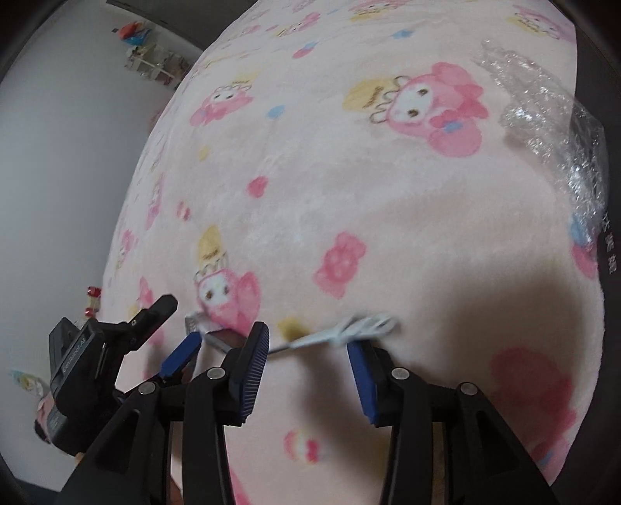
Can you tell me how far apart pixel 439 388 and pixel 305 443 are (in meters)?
0.08

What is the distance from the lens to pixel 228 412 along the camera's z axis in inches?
2.57

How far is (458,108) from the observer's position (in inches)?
3.82

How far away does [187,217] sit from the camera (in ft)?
0.72

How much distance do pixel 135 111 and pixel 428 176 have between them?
2.29 metres

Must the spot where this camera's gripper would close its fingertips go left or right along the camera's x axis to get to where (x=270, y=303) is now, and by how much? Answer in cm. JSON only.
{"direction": "left", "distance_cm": 2.3}

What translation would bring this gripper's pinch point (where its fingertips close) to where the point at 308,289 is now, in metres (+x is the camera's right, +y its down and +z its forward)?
(0.000, -0.023, 0.000)

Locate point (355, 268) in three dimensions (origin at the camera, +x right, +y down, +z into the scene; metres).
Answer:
(0.024, 0.001, 0.116)

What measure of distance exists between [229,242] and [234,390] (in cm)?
12.1

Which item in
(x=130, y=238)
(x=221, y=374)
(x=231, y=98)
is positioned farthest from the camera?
(x=130, y=238)

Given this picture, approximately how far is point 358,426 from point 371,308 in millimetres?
60

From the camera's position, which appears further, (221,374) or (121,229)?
(121,229)

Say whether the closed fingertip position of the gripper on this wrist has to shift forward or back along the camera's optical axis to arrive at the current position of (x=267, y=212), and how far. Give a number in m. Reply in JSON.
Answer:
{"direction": "forward", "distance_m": 0.030}

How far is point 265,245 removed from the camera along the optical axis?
154 millimetres

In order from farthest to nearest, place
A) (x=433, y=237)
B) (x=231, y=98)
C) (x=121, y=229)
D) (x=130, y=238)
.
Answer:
1. (x=121, y=229)
2. (x=130, y=238)
3. (x=231, y=98)
4. (x=433, y=237)

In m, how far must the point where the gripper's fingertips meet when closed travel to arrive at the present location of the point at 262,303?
0.04

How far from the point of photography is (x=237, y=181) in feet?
0.60

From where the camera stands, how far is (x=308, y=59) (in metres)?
0.18

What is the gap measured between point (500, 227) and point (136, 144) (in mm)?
2206

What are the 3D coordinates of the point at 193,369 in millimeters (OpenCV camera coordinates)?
(-96, 88, 174)

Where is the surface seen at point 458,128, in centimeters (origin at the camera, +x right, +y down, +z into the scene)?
(8.3, -7.6, 9.7)

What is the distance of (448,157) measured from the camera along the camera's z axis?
0.324ft

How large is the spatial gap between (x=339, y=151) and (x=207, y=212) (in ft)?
0.42

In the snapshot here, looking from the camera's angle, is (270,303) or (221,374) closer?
(221,374)

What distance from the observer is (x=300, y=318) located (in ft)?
0.42

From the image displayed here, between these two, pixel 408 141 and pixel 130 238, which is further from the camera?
pixel 130 238

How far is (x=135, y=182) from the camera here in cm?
47.2
